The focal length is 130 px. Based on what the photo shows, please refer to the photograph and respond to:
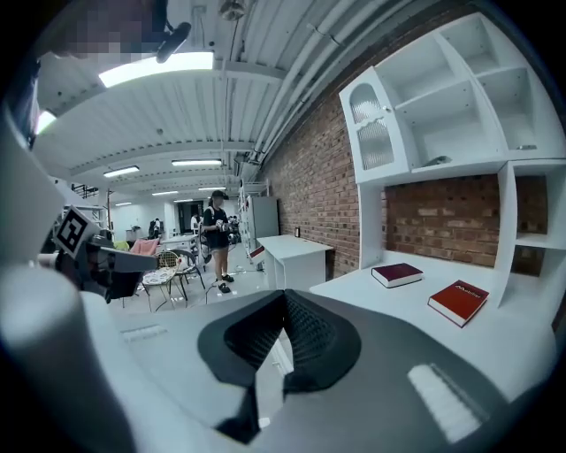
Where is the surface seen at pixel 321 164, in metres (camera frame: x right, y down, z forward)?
(0.396, -0.681, 1.380)

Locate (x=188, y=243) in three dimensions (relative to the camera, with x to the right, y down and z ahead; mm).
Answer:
(-1904, 364, 2265)

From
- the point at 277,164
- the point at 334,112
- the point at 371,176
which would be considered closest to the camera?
the point at 371,176

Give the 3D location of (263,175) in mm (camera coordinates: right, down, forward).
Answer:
(-618, -1403, 3604)

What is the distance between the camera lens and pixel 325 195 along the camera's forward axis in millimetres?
1404

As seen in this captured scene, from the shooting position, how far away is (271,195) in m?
3.162

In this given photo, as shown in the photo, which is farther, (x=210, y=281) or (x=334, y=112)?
(x=210, y=281)

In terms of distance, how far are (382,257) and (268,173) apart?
10.080 feet

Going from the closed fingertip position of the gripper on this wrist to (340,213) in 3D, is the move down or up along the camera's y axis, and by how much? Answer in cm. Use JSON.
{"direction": "up", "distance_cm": 16.5}

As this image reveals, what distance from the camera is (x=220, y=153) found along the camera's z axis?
310.2 centimetres

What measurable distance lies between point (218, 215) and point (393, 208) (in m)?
2.100

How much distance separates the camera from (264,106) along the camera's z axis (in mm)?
1724

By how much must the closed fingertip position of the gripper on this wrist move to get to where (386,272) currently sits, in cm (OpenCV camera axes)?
(49.7, 18.1, 43.5)

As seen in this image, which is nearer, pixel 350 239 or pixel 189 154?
pixel 350 239

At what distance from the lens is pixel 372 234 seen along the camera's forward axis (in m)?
0.742

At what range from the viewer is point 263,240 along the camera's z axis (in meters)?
2.074

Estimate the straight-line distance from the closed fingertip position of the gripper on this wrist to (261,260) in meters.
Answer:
1.918

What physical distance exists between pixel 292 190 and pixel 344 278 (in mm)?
1705

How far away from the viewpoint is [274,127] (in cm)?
181.2

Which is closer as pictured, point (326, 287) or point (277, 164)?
point (326, 287)

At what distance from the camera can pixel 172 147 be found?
85.95 inches

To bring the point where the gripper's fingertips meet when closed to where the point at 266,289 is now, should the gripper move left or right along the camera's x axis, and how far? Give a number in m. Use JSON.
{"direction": "left", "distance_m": 0.284}

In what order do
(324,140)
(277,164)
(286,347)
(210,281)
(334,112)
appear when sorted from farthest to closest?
(277,164) > (210,281) > (324,140) > (334,112) > (286,347)

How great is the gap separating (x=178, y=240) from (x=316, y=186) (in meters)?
2.742

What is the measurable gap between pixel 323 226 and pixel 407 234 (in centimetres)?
88.7

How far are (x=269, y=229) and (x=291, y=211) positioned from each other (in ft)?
2.175

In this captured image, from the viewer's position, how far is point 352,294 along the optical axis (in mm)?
505
